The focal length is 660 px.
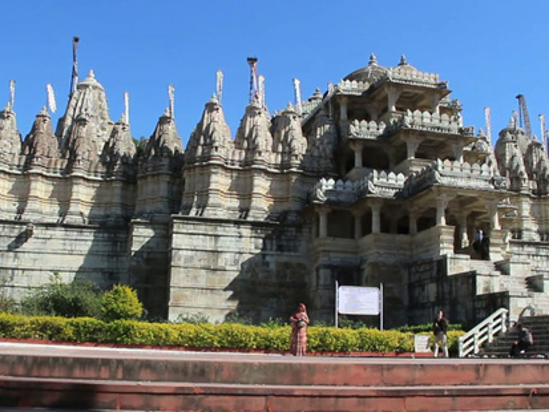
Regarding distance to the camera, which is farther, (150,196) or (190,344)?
(150,196)

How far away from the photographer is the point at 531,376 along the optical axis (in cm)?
997

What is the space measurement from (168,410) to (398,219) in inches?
1059

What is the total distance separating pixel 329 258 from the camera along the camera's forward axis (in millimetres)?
32208

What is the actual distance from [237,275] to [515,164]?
22.7 metres

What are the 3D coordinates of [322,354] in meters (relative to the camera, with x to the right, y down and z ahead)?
(1.61, 4.99, 22.43)

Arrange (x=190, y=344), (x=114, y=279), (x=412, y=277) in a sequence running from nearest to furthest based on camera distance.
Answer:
(x=190, y=344), (x=412, y=277), (x=114, y=279)

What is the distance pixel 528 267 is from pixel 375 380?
21.2 metres

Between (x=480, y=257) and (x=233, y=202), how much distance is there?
1304cm

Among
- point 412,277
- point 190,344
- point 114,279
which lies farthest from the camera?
point 114,279

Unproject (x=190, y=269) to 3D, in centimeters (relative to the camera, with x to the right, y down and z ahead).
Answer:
(-411, 310, 3246)

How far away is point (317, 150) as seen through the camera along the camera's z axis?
3714 cm

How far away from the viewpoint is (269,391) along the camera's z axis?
8493mm

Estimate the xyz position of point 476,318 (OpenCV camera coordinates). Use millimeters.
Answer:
(7402, 4118, 24553)

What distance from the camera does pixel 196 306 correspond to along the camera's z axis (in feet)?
105

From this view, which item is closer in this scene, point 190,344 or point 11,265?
point 190,344

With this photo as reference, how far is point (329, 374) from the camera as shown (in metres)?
9.13

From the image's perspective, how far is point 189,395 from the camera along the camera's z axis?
27.5 feet

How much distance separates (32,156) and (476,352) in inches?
1095

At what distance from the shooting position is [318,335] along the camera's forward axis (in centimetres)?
2267

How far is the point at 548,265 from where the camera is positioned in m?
38.4

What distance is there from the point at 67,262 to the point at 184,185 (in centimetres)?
764
